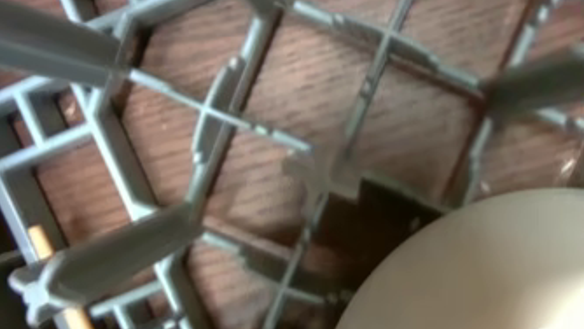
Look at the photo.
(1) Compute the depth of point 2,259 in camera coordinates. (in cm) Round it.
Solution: 18
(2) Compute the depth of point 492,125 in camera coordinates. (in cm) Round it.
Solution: 18
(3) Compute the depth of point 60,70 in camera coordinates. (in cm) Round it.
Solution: 17
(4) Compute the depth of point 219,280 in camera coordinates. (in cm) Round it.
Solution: 19
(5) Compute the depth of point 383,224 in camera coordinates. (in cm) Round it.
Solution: 19
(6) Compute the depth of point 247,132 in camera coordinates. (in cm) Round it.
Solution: 19
